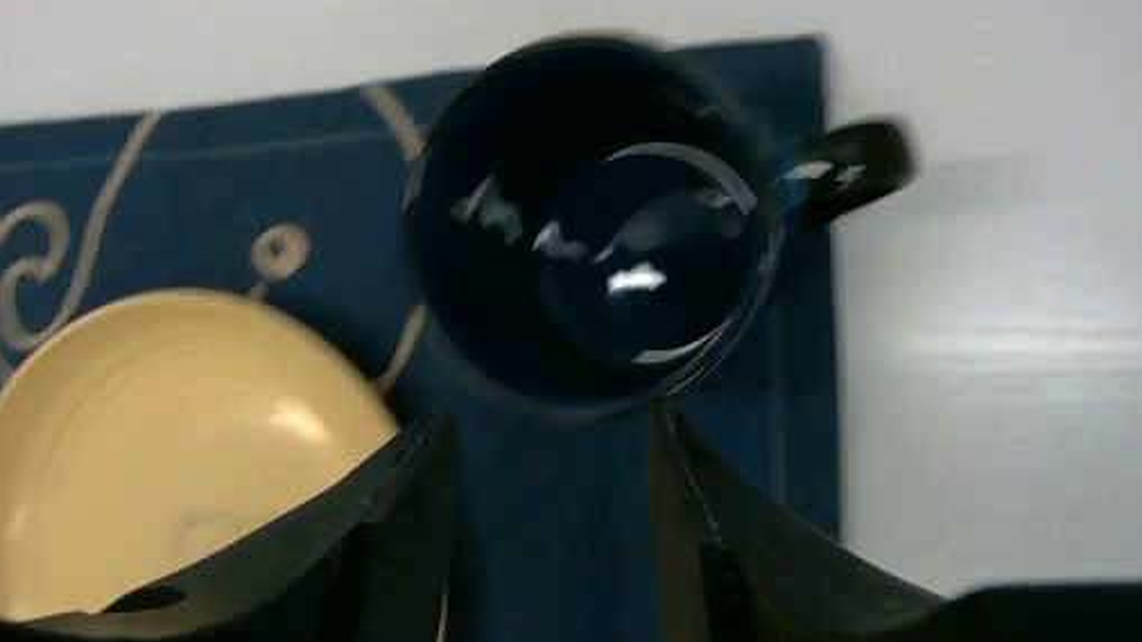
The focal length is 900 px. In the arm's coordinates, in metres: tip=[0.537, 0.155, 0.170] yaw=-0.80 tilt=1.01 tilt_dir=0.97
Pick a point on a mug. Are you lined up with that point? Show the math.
Mug: at (600, 209)
Spot straight below the gripper: (630, 421)
Gap right in the image ≈ -0.025 m
Gap up in the image ≈ 0.063 m
Image right, in the arm's axes = (cos(yaw), sin(yaw)) = (cos(-0.80), sin(-0.80)) = (0.697, -0.717)
Image up, in the arm's axes = (-sin(yaw), cos(yaw)) = (0.717, 0.697)
Move = gap right × image right + gap up × image up = -0.025 × (0.697, -0.717) + 0.063 × (0.717, 0.697) = (0.028, 0.062) m
Target = tip + move = (0.537, 0.155) + (0.028, 0.062) = (0.565, 0.217) m
Length of the move = √(0.028² + 0.062²) = 0.068 m
Lined up (within 0.02 m)? 0.068 ≥ 0.02, so no
